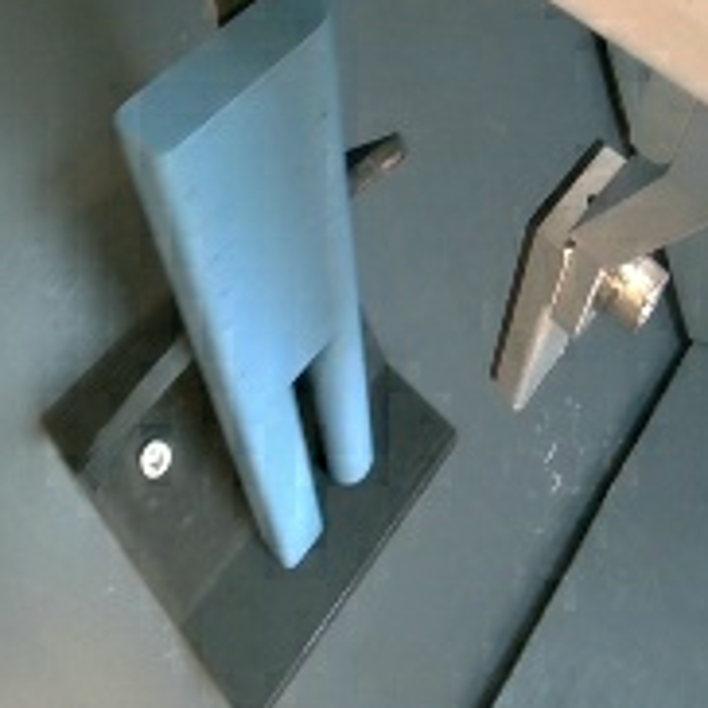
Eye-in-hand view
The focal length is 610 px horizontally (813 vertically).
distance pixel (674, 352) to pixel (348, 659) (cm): 28
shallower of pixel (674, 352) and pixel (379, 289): pixel (379, 289)
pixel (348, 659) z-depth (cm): 28
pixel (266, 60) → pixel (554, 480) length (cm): 28
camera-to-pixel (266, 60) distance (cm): 13
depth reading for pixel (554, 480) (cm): 35
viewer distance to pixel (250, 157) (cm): 13
